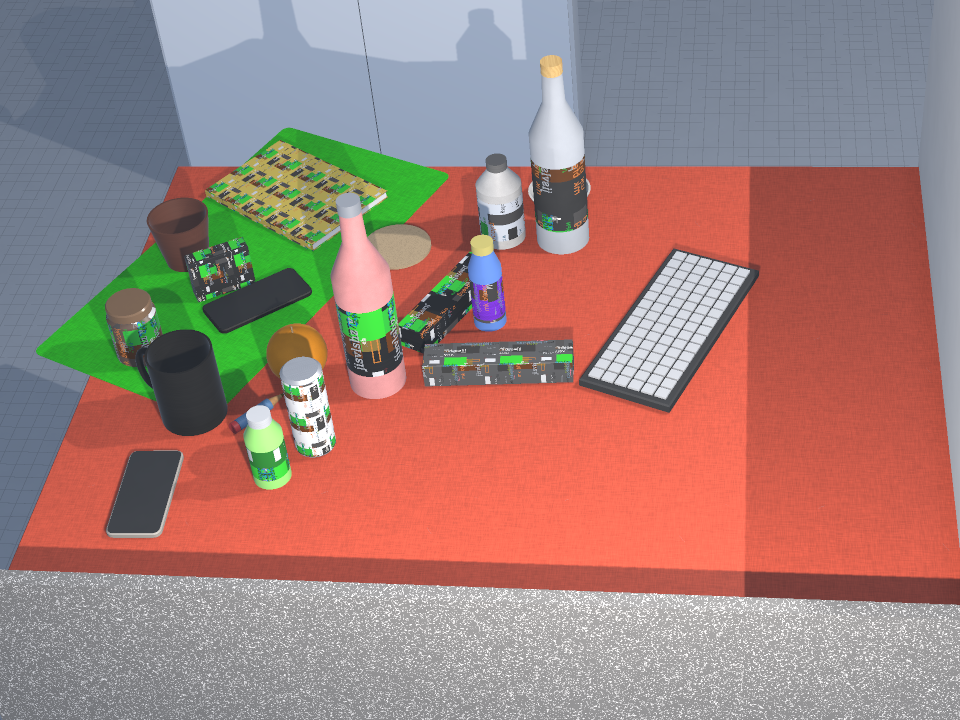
The image puts the coaster at [401, 245] at a depth of 2.55 m.
The straight-line distance between the spot at [198, 389] and the phone at [145, 494] is 0.15 m.
The image puts the phone at [145, 494] at a depth of 2.21 m.
Taking depth into account, the coaster at [401, 245] and the bottle at [366, 308] are 0.36 m apart.
The distance from the camera to the bottle at [366, 308] is 2.21 m.
